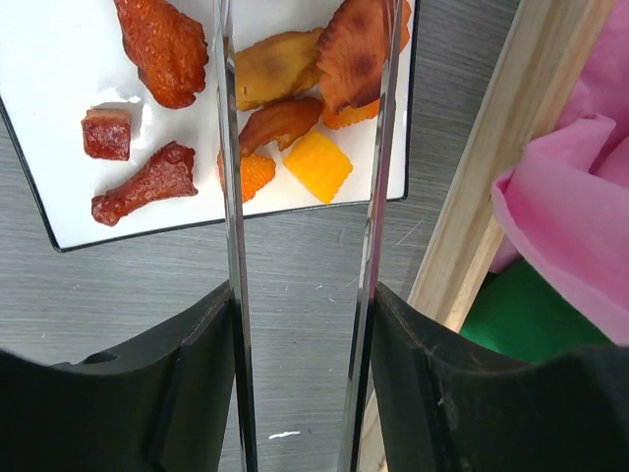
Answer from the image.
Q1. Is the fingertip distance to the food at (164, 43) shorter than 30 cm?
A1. Yes

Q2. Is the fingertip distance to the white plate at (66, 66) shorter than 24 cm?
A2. Yes

